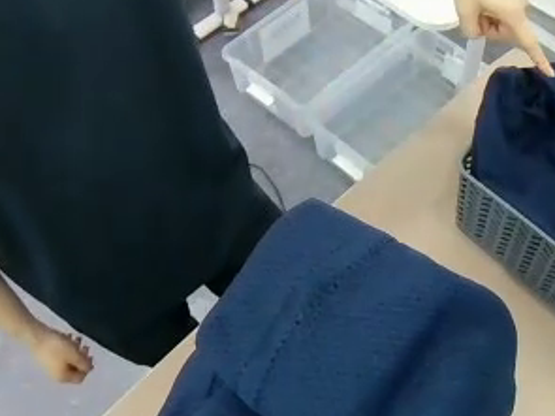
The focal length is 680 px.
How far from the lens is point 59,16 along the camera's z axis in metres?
0.570

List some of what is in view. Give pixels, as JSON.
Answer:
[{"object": "navy cloth", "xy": [364, 358]}]

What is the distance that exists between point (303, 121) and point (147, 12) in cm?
128.5

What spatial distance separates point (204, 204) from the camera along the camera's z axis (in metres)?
0.866

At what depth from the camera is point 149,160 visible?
2.426 ft

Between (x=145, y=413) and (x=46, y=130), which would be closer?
(x=46, y=130)

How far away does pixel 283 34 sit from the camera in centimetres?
215.2

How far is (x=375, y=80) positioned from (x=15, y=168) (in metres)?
1.570

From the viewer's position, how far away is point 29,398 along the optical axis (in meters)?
1.677

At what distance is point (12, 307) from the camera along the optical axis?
2.589 feet

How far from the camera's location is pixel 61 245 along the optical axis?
2.412 feet

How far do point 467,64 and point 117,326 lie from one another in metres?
0.953

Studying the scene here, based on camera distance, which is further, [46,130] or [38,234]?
[38,234]

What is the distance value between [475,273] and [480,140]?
0.170 metres

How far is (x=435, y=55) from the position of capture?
2.033m

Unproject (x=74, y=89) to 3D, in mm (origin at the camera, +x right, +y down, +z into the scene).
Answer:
(-194, -113, 622)

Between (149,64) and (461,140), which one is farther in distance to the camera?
(461,140)

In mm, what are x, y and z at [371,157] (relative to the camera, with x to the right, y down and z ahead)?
(264, -146, 1922)
